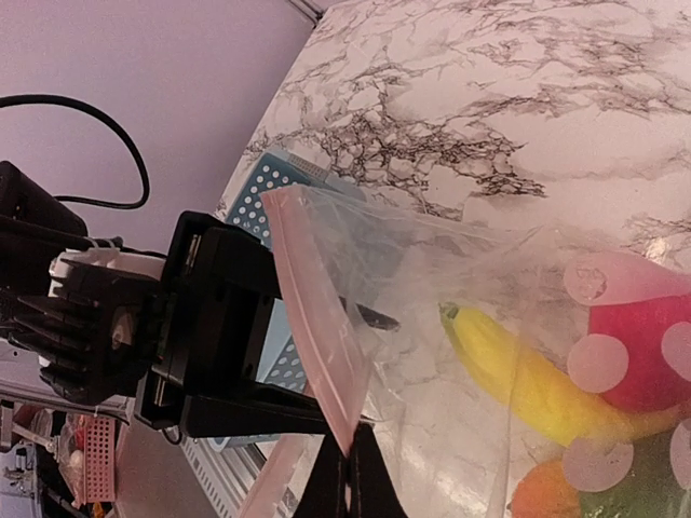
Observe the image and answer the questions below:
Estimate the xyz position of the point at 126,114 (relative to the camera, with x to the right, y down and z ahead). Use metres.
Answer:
(-0.389, -0.262, 0.580)

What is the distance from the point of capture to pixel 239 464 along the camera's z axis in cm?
42.0

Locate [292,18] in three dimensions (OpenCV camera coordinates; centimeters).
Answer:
(-10.0, -53.3, 71.5)

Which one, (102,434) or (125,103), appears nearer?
(125,103)

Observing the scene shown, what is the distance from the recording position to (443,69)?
39.3 centimetres

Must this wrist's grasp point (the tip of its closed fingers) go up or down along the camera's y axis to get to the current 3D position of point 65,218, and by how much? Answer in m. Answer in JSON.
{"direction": "up", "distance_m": 0.071}

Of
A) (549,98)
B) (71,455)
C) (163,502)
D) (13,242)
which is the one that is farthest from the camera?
(71,455)

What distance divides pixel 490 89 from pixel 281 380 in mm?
358

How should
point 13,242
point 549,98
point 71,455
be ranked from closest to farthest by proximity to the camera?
point 13,242 < point 549,98 < point 71,455

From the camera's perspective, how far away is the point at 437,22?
1.395 ft

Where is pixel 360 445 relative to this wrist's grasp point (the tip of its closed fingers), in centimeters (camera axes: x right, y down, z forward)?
(0.4, -0.7, -1.3)

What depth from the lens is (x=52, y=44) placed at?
0.446 meters

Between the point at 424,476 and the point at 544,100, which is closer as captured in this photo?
the point at 424,476

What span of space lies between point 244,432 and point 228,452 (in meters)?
0.378

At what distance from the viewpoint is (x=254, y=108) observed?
0.736 m

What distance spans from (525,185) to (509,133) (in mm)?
59

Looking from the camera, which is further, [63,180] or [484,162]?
[63,180]

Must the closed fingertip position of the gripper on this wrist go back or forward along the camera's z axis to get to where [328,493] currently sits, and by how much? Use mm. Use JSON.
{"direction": "back", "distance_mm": 30}

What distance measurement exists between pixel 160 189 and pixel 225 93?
0.234 m

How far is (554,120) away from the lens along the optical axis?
0.283m

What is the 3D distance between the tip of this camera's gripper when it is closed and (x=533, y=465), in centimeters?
19.3

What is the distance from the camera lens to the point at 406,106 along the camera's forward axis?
1.364 feet

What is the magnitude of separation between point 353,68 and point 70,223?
0.479 meters

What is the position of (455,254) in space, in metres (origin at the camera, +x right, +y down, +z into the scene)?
(0.104, -0.002, 0.316)

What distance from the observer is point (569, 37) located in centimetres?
28.6

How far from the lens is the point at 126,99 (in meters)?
0.571

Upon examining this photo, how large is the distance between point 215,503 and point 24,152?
65.7 centimetres
